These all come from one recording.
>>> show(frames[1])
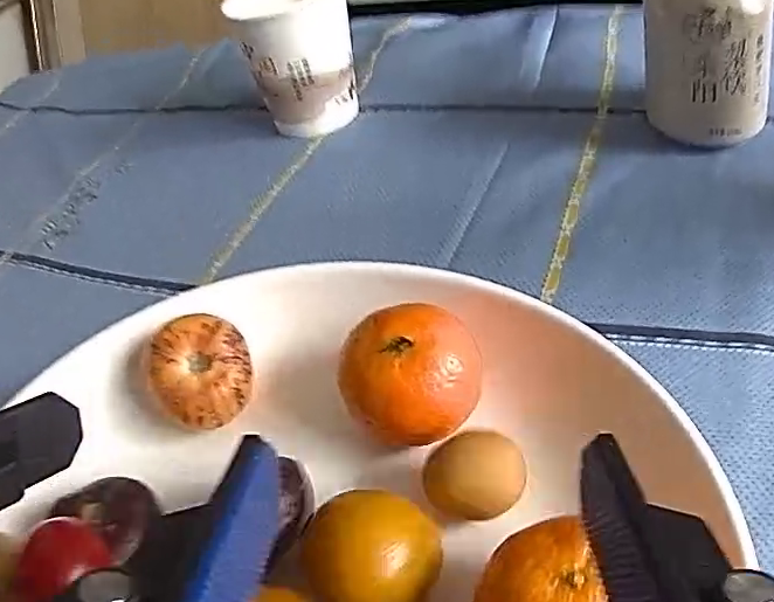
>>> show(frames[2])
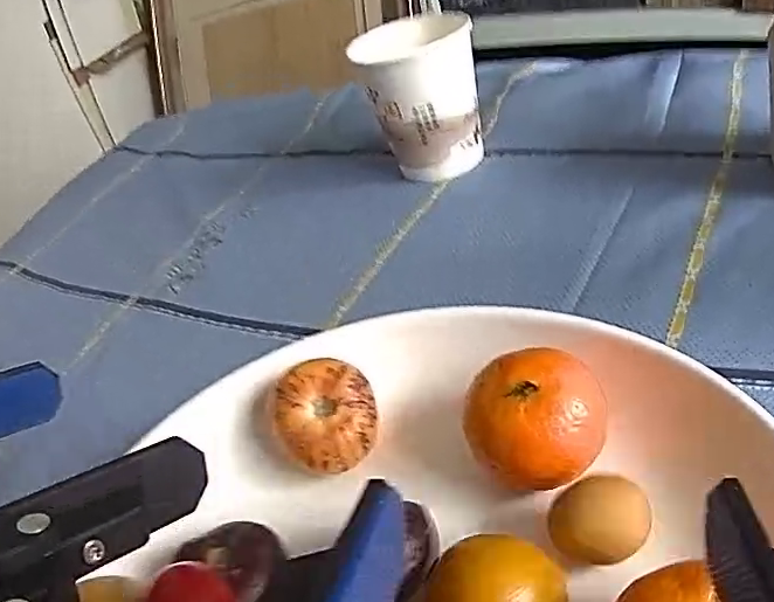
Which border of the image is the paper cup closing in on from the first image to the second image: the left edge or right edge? right edge
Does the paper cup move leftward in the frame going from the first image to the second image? no
